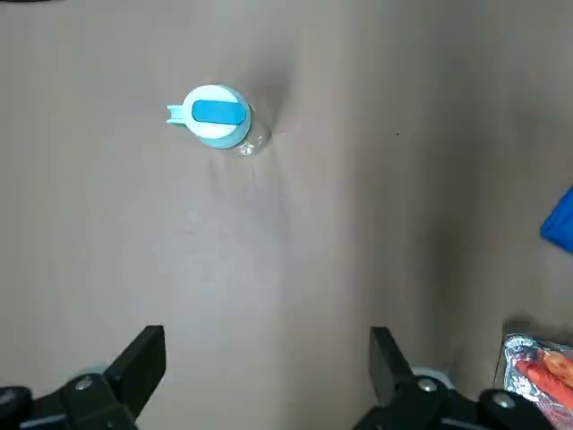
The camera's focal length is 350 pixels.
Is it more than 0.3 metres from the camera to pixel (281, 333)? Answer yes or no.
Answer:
Yes.
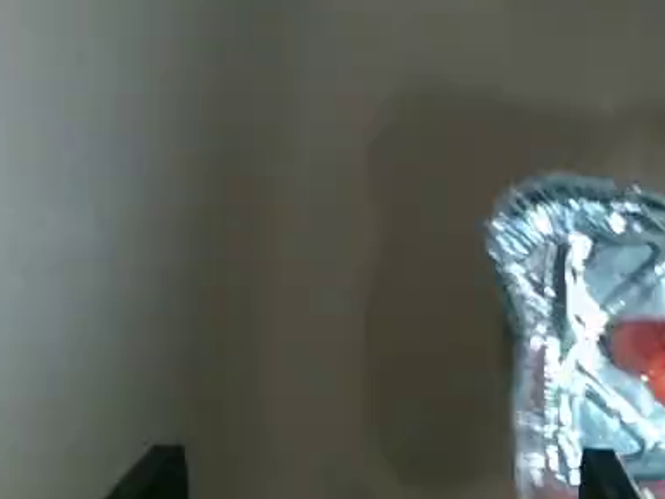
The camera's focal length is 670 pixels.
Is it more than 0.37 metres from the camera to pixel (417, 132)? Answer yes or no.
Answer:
No.
